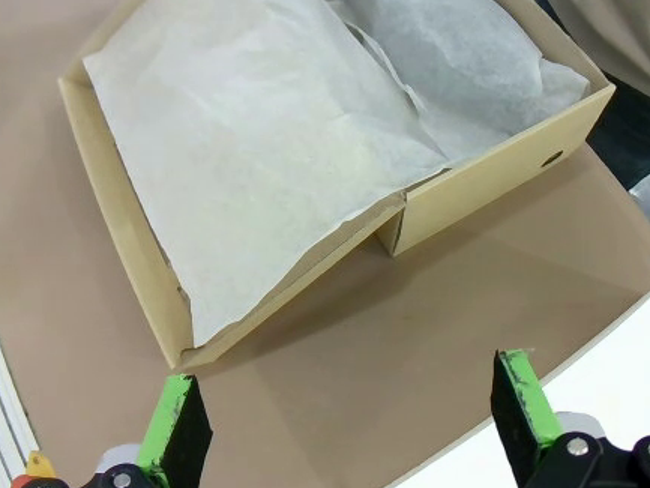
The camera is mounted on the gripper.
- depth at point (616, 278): 41.9 cm
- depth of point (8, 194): 55.9 cm
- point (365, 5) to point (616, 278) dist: 34.1 cm
